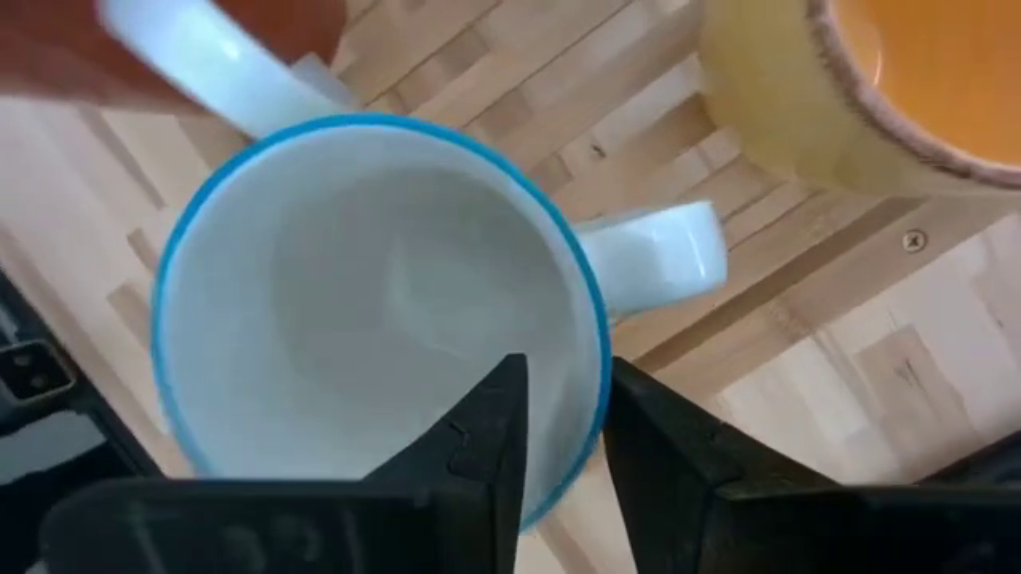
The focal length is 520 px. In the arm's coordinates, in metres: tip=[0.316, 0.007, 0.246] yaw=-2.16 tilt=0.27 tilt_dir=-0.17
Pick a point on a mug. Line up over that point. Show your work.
Mug: pixel (863, 88)
Where the gripper would land: (576, 274)
Gap right in the picture ≈ 0.045 m
Gap up in the picture ≈ 0.053 m
Picture right, in the arm's axes = (cos(yaw), sin(yaw)) = (cos(-2.16), sin(-2.16)) = (-0.556, -0.831)
Picture up, in the arm's axes = (-sin(yaw), cos(yaw)) = (0.831, -0.556)
Move = gap right × picture right + gap up × picture up = 0.045 × (-0.556, -0.831) + 0.053 × (0.831, -0.556) = (0.019, -0.067) m
Goal = tip + move = (0.316, 0.007) + (0.019, -0.067) = (0.335, -0.060) m
Distance to move = √(0.019² + (-0.067)²) = 0.070 m
Lined up to begin with (within 0.02 m)? 0.070 ≥ 0.02, so no
